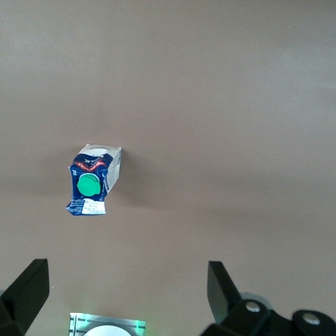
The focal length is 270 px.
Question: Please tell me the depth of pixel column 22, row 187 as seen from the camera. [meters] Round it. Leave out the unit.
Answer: 0.58

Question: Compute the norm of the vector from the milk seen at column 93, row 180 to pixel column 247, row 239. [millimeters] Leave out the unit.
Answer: 418

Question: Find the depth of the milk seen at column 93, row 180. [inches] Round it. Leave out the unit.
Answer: 15

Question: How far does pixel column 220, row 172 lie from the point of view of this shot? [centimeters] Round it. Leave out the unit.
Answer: 60

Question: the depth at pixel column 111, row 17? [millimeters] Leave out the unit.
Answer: 509

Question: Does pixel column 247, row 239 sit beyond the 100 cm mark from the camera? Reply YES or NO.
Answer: NO

